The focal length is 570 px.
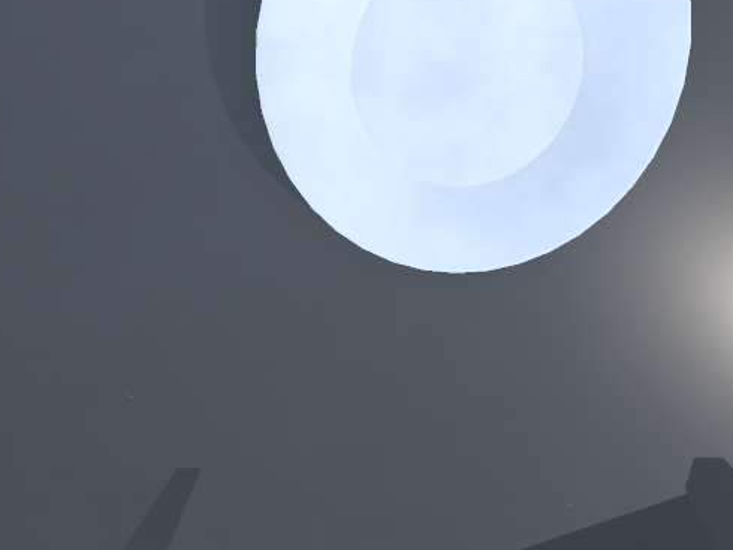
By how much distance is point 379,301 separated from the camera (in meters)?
0.36

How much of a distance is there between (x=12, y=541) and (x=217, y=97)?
39.2 centimetres

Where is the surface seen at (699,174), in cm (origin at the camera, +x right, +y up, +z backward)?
(19.0, 5.8, -32.3)

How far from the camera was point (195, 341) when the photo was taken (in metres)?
0.38

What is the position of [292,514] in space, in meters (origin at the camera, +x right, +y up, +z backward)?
(-0.057, -0.186, -0.441)

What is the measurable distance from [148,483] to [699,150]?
16.90 inches

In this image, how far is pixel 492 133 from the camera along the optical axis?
31.1 centimetres

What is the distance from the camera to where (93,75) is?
0.31 meters

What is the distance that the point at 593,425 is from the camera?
402mm

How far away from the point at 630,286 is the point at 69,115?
0.34m

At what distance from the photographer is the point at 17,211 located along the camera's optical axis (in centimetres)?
33.8

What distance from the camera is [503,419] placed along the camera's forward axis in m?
0.40

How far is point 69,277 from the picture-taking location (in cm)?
35.6

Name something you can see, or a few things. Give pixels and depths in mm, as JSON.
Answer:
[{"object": "plate", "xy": [470, 82], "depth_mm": 301}]
